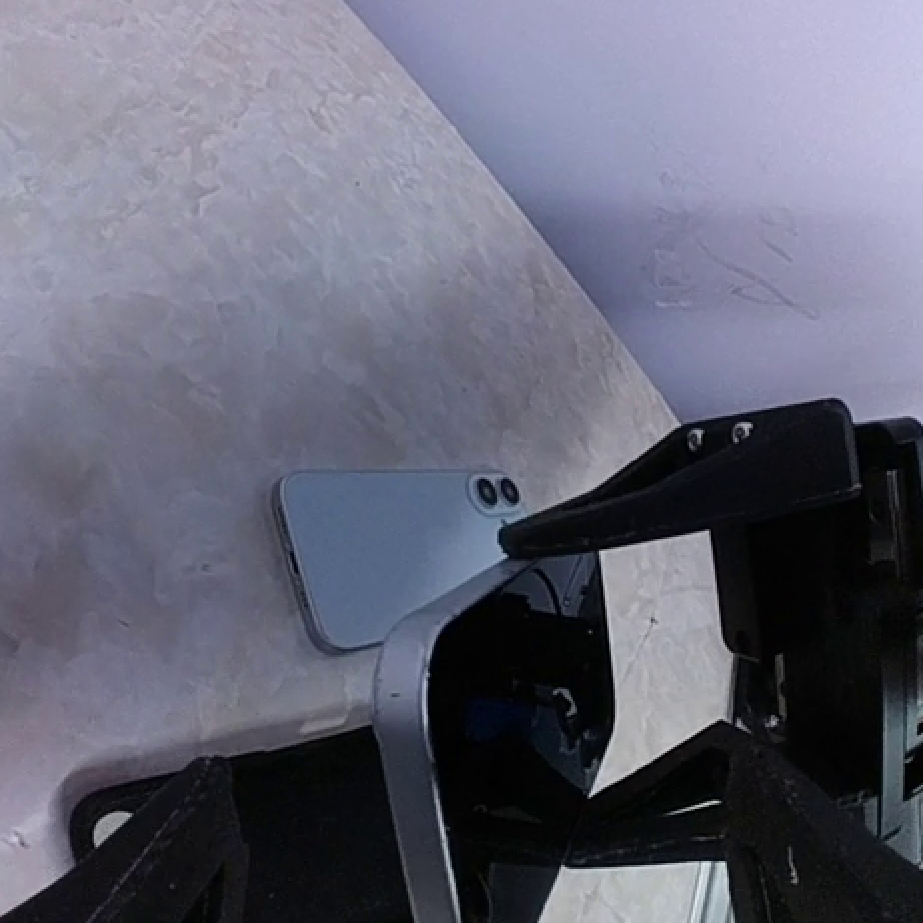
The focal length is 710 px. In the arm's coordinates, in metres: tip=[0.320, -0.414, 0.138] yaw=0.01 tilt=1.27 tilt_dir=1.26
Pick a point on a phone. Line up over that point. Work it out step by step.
Phone: at (384, 542)
Where the gripper would land: (458, 798)
Gap right in the image ≈ 0.070 m, after correcting for the viewing angle (in raw pixels, the point is left of the landing spot)
Gap up in the image ≈ 0.127 m
Image right, in the arm's axes = (cos(yaw), sin(yaw)) = (cos(0.01), sin(0.01)) = (1.000, 0.010)
Image up, in the arm's axes = (-sin(yaw), cos(yaw)) = (-0.010, 1.000)
Move = gap right * image right + gap up * image up = 0.070 * (1.000, 0.010) + 0.127 * (-0.010, 1.000) = (0.069, 0.128) m
Target = tip + move = (0.320, -0.414) + (0.069, 0.128) = (0.389, -0.286) m
Length of the move = sqrt(0.069^2 + 0.128^2) = 0.145 m
Lined up already (within 0.02 m)? 0.145 >= 0.02, so no
